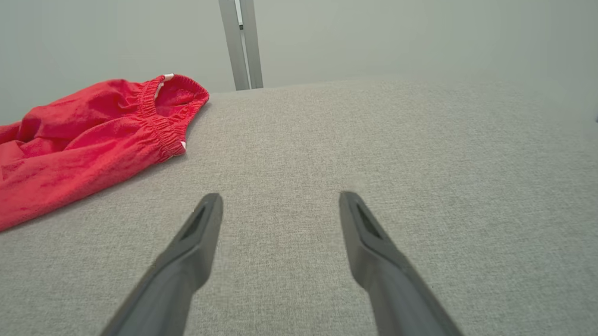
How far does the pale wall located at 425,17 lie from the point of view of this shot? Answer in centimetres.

72.5 centimetres.

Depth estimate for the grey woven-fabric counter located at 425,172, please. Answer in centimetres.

27.4 centimetres.

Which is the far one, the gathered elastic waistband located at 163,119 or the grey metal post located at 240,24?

The grey metal post.

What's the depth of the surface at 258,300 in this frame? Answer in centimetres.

18.4 centimetres.

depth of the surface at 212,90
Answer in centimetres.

77.4 centimetres.

